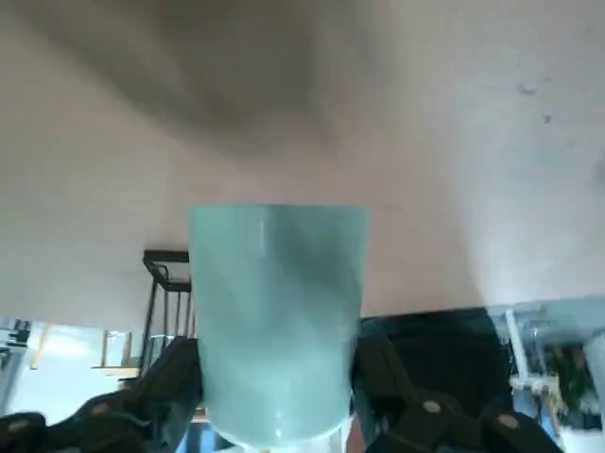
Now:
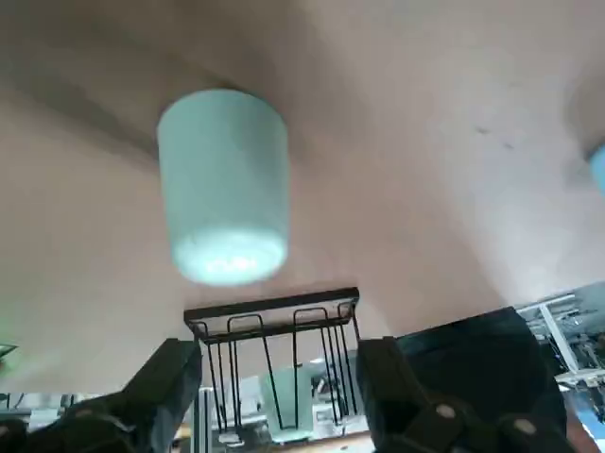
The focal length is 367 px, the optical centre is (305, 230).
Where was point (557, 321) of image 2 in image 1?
[518, 327]
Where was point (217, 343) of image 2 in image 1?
[178, 292]
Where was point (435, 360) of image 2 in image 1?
[399, 347]
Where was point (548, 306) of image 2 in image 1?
[514, 311]
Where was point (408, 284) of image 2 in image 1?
[391, 265]
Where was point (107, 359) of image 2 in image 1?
[58, 288]
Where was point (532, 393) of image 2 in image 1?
[487, 393]
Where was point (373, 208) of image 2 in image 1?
[374, 169]
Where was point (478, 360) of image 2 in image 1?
[442, 353]
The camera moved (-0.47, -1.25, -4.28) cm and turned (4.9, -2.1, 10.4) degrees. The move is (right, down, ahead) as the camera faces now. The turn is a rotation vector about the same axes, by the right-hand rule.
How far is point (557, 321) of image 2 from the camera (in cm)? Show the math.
Same point in image 1: (518, 327)
Lens distortion: small
With the camera's turn undone = (518, 327) rotated by (-4.9, 2.1, -10.4) degrees = (559, 320)
Disparity in x = 559 - 557 = 2 px, too small to triangulate
Depth ≈ 413.2 cm
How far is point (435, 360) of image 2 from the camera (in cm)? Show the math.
Same point in image 1: (399, 347)
Lens distortion: small
With the camera's turn undone = (399, 347) rotated by (-4.9, 2.1, -10.4) degrees = (440, 363)
Disparity in x = 440 - 435 = 5 px, too small to triangulate
Depth ≈ 89.0 cm
